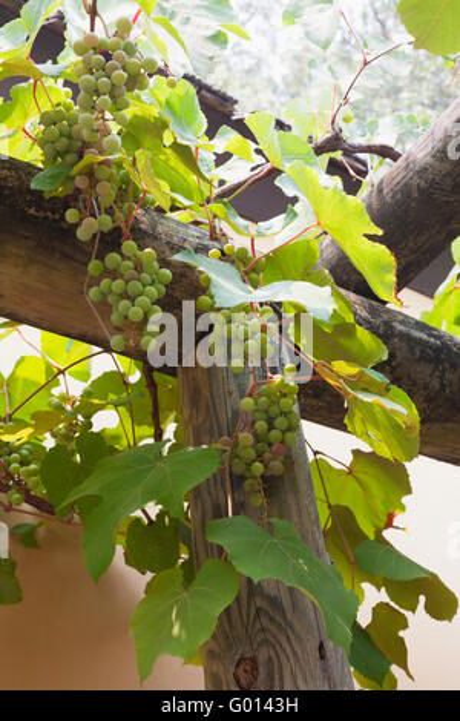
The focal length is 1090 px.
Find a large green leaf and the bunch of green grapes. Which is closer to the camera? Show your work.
Large green leaf: pixel (266, 293), depth ≈ 93.9 cm
Bunch of green grapes: pixel (98, 131), depth ≈ 105.8 cm
Compare the depths: 93.9 < 105.8
Closer to the camera: large green leaf
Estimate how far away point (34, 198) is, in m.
1.086
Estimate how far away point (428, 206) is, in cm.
147.4
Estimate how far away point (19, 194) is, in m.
1.080
